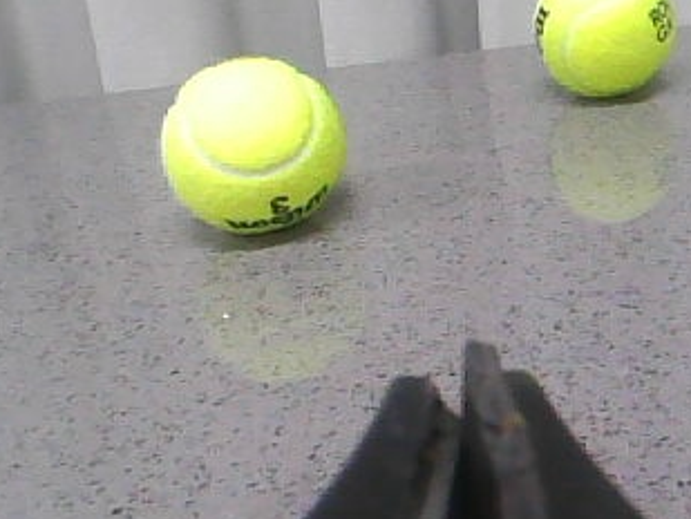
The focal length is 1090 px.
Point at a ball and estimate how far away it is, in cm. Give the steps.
Position in the image: (253, 133)
Edge pixels: (164, 167), (340, 123)
Size in the image = sqrt((340 - 164)^2 + (167 - 123)^2) = 181 px
Physical size ≈ 7.0 cm
Depth = focal length * physical size / size in the image = 1090 * 7.0 / 181 = 42.2 cm
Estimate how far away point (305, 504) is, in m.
0.272
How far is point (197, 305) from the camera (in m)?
0.392
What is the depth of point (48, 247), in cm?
46.6
